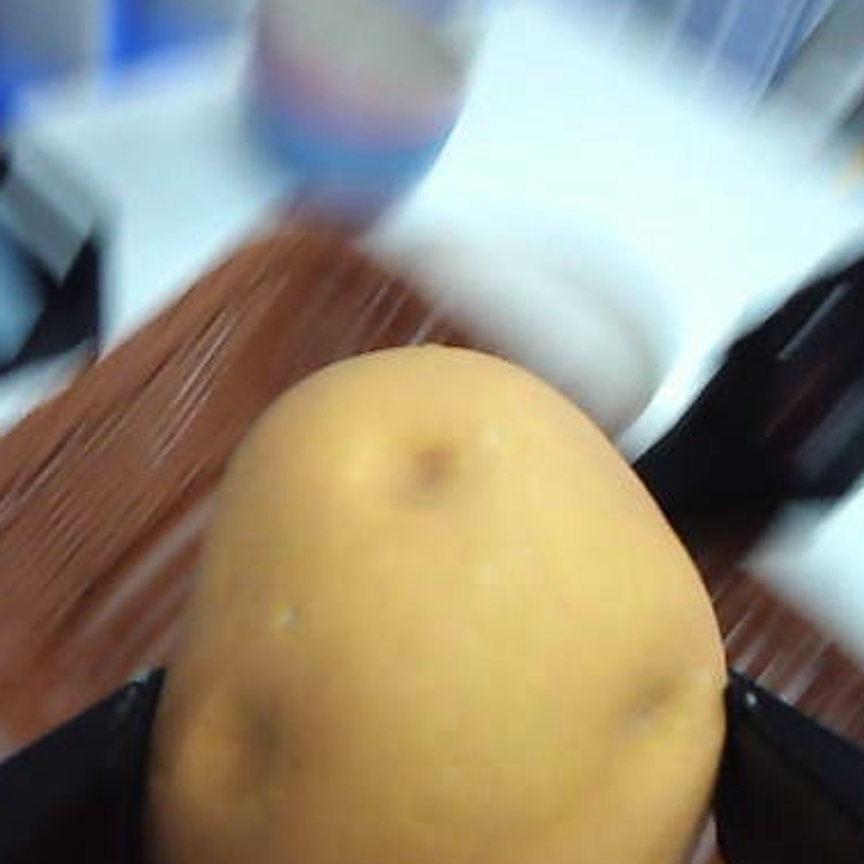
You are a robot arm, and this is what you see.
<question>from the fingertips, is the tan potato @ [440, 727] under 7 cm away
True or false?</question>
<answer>True</answer>
